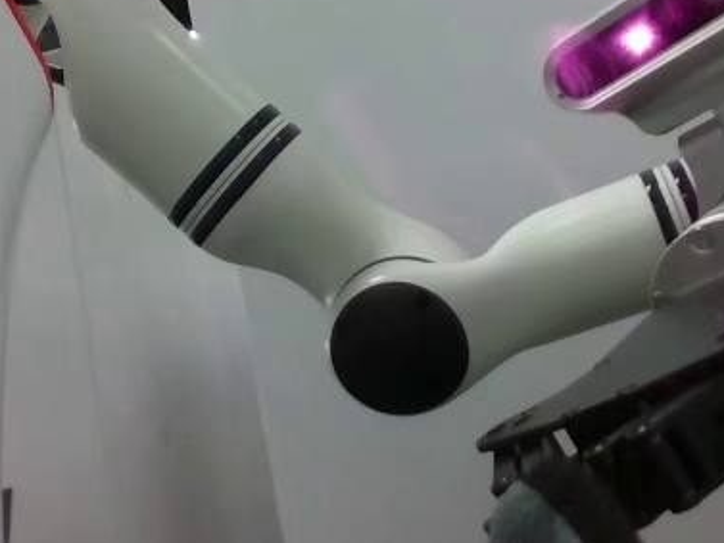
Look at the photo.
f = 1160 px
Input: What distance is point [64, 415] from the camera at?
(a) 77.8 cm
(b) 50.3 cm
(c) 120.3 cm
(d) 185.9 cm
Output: d
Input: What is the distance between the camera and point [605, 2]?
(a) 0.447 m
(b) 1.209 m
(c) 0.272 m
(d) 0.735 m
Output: d
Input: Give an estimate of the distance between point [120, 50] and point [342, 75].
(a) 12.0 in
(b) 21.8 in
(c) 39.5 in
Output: a
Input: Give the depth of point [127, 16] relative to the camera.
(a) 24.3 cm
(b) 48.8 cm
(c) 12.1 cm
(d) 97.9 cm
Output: b
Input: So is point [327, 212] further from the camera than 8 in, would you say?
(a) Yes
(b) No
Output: a
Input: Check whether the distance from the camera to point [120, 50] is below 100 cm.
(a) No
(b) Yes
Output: b
